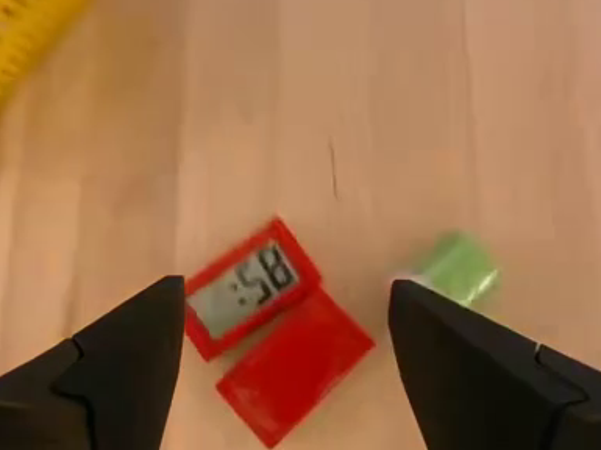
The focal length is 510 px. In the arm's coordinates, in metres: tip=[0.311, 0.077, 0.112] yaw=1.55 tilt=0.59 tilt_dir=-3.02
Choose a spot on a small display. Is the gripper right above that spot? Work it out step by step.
Small display: at (247, 288)
Spot straight below the gripper: (289, 314)
Gap right in the picture ≈ -0.017 m
Gap up in the picture ≈ 0.012 m
Picture right, in the arm's axes = (cos(yaw), sin(yaw)) = (cos(1.55), sin(1.55)) = (0.021, 1.000)
Picture up, in the arm's axes = (-sin(yaw), cos(yaw)) = (-1.000, 0.021)
Move = gap right * picture right + gap up * picture up = -0.017 * (0.021, 1.000) + 0.012 * (-1.000, 0.021) = (-0.012, -0.017) m
New position = tip + move = (0.311, 0.077) + (-0.012, -0.017) = (0.299, 0.060) m
Distance to move = sqrt((-0.012)^2 + (-0.017)^2) = 0.021 m
Lined up (within 0.02 m)? 0.021 >= 0.02, so no
